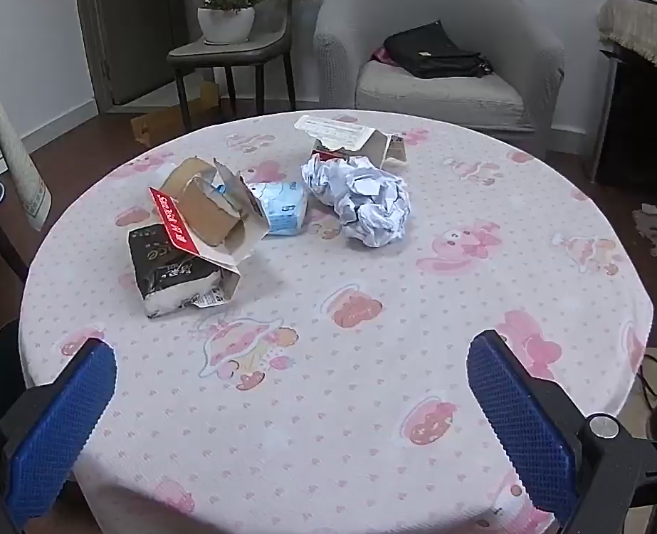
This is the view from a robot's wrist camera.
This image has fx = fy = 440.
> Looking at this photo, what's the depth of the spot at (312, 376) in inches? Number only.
8.9
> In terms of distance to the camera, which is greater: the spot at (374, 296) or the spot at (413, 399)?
spot at (374, 296)
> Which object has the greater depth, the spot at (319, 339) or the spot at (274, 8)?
spot at (274, 8)
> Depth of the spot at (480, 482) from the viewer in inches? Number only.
6.8
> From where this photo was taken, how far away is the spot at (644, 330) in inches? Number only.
9.3
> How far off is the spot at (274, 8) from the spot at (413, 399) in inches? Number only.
66.5
